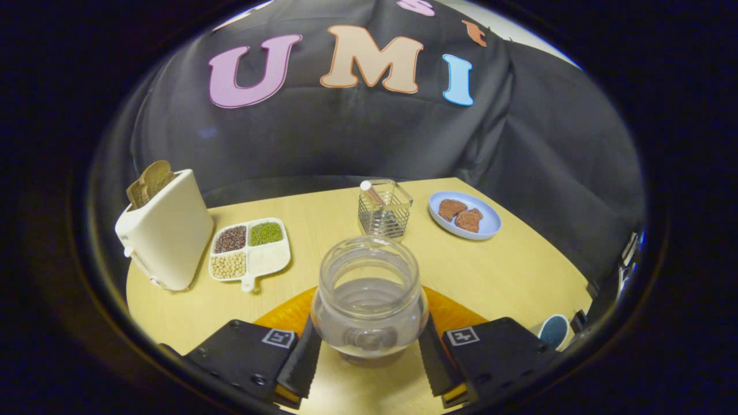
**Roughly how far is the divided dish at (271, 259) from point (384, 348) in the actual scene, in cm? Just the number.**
22.3

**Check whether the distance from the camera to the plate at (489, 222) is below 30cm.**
no

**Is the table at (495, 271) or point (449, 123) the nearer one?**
table at (495, 271)

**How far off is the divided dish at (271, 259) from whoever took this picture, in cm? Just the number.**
23.9

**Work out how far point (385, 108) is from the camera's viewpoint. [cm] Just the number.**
48.7

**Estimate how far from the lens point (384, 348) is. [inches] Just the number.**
3.1

